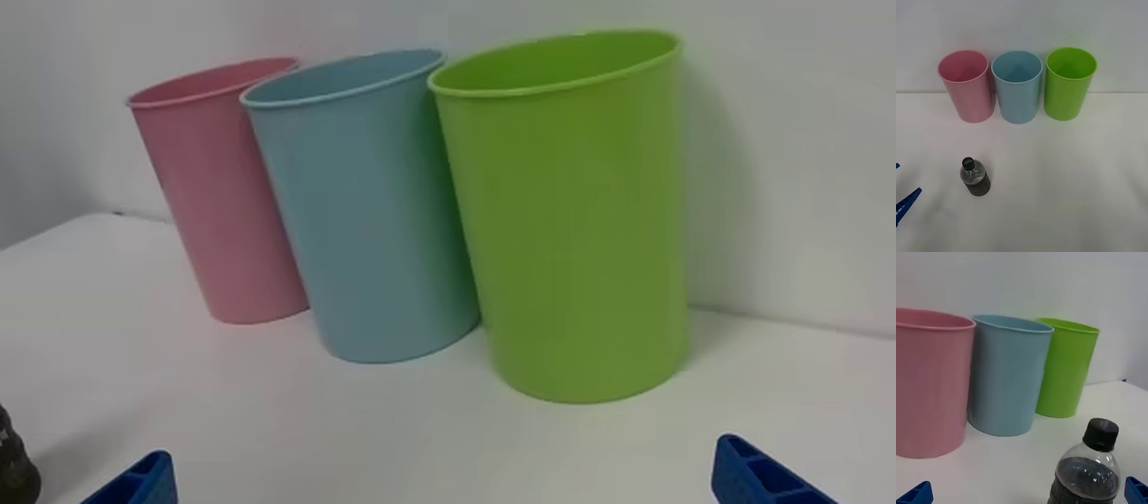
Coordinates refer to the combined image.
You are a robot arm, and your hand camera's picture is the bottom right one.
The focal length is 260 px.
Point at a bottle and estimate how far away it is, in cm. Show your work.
Location: (1080, 498)
Edges: (1051, 486), (1112, 503)
Span in the image = sqrt((1112 - 1051)^2 + (503 - 486)^2) = 63 px
Actual span: about 6.7 cm
Depth = focal length * actual span / span in the image = 260 * 6.7 / 63 = 27.7 cm
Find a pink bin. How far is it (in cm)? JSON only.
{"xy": [922, 383], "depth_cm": 38.7}
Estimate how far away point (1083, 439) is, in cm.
26.1
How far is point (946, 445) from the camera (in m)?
0.460
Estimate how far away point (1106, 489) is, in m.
0.253
